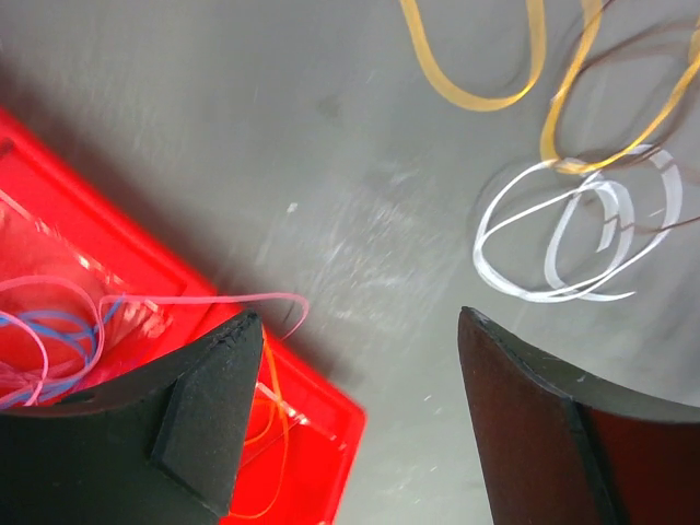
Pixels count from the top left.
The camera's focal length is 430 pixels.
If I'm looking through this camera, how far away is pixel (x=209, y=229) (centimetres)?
23.1 centimetres
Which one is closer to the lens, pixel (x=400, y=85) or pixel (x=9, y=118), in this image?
pixel (x=9, y=118)
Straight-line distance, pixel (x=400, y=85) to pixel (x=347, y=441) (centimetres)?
19.5 centimetres
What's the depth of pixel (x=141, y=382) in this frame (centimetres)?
8.3 centimetres
